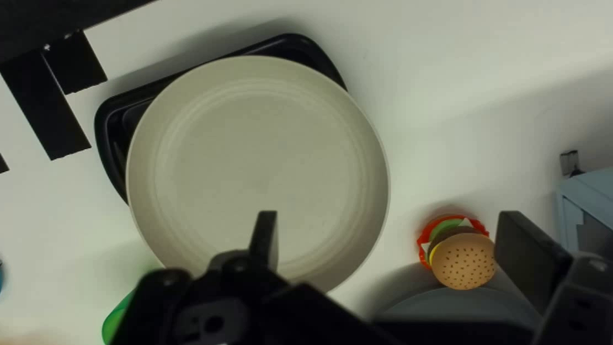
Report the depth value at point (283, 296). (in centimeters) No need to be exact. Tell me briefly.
That's 9 centimetres.
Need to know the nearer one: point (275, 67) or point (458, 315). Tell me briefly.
Closer: point (275, 67)
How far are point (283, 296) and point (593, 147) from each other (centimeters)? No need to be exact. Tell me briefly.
That's roughly 45 centimetres.
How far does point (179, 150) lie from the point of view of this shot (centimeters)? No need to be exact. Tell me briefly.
41 centimetres, roughly.
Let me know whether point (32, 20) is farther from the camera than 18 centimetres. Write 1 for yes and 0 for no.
1
